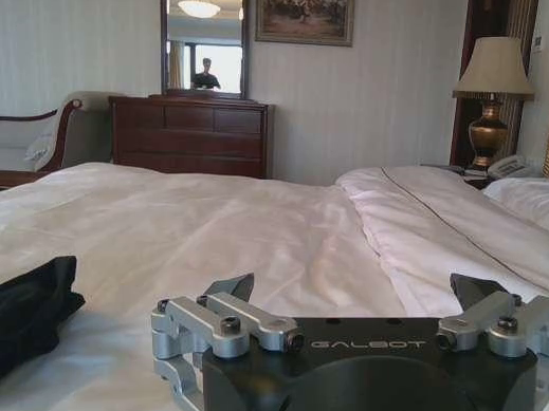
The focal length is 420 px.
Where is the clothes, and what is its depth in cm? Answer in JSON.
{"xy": [32, 312], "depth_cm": 46.9}
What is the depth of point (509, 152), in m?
2.473
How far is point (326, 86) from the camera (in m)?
3.519
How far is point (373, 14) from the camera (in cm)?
341.5
